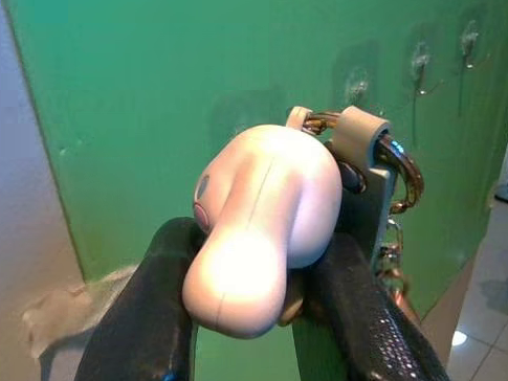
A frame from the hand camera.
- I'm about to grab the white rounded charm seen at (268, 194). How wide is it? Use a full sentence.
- To fit around the white rounded charm seen at (268, 194), the fingers should spread 2.4 centimetres.
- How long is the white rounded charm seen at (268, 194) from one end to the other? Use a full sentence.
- In real life, the white rounded charm seen at (268, 194) is about 3.6 centimetres long.
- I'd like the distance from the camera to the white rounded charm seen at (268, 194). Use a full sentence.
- The z-distance from the camera to the white rounded charm seen at (268, 194) is 6.9 centimetres.
